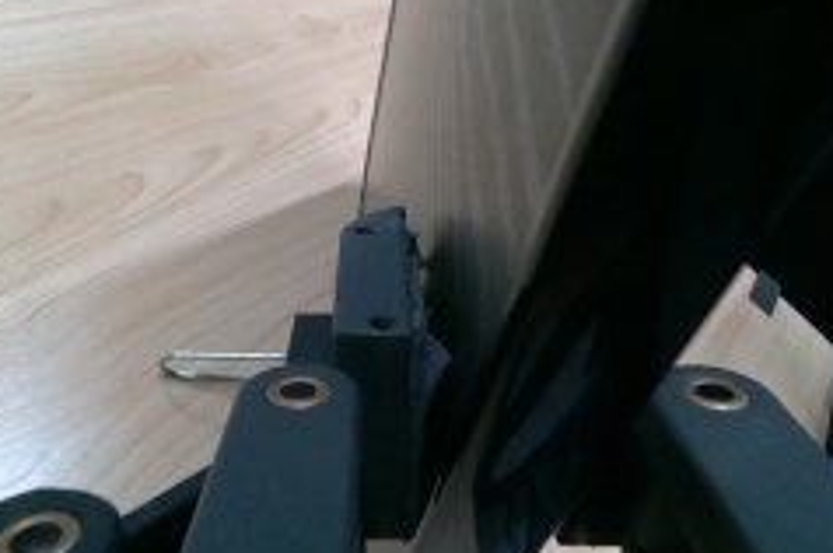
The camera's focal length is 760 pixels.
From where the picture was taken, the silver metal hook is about 30.1 cm away.
